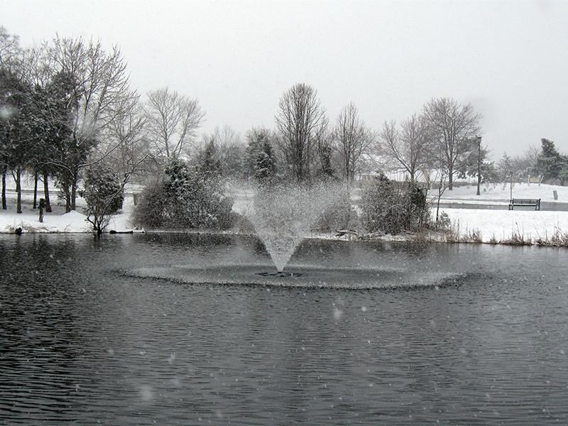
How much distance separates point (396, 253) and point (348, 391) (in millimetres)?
19536

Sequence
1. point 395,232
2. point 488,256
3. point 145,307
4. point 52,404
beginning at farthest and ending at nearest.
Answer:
1. point 395,232
2. point 488,256
3. point 145,307
4. point 52,404

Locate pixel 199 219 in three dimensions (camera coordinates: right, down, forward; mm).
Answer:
(-5970, 475, 38469)

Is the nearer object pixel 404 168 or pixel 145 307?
pixel 145 307

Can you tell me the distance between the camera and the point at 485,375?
8.71 metres

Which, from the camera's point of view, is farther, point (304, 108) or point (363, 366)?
point (304, 108)

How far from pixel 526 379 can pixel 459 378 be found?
41.0 inches

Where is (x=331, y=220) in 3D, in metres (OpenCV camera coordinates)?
(3.15, 0.49, 35.94)

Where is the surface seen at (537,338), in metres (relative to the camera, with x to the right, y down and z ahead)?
(5.10, 2.52, 10.99)

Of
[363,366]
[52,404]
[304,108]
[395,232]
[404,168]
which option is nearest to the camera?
[52,404]

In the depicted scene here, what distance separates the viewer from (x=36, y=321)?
1167cm

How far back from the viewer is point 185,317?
40.5 ft

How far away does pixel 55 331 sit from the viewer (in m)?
10.8

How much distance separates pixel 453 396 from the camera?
776 centimetres

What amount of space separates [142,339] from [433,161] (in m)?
62.4

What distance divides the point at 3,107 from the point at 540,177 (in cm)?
6585

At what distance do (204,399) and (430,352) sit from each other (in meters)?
4.47

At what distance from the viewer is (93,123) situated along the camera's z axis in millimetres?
40219

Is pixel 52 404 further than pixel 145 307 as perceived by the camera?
No

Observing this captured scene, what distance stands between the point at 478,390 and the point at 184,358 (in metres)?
4.72

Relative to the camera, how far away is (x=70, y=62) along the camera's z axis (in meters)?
39.9

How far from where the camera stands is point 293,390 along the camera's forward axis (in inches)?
311

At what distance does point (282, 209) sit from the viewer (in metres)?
38.4
